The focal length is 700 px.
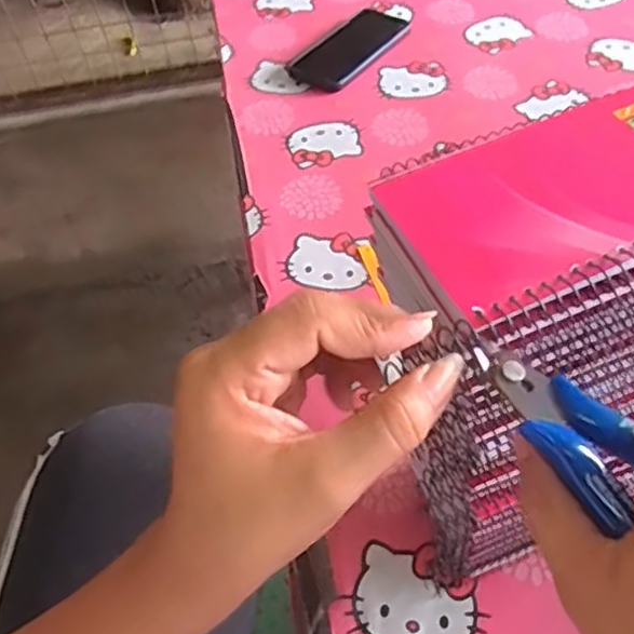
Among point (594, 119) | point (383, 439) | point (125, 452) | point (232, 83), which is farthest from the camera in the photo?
point (232, 83)

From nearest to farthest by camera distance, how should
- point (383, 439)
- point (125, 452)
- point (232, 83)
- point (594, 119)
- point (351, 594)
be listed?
1. point (383, 439)
2. point (594, 119)
3. point (125, 452)
4. point (351, 594)
5. point (232, 83)

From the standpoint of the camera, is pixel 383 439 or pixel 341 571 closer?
pixel 383 439

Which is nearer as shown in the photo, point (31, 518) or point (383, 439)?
point (383, 439)

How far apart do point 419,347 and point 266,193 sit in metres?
0.51

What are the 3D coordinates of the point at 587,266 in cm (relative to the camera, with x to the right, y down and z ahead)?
(9.4, -1.7, 24.5)

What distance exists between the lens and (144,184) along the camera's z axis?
1667 mm

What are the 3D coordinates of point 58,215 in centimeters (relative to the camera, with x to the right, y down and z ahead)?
(-60.0, -23.2, 169.2)

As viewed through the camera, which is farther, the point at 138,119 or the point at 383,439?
the point at 138,119

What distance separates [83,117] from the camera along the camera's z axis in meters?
1.58

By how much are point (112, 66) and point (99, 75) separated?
0.06 meters

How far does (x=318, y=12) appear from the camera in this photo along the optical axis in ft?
3.16

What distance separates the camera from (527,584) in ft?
1.46

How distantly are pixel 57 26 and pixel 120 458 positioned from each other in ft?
4.49

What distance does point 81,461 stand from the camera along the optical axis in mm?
403

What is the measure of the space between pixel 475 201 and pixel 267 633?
22.13 inches

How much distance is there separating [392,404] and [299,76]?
0.71 m

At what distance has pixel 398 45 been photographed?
2.911ft

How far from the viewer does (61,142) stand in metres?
1.59

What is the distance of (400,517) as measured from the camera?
0.48m

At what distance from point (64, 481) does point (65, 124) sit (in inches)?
52.79

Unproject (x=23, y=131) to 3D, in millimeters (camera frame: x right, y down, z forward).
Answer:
(-627, -393, 1570)

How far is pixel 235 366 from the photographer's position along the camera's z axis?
218 millimetres
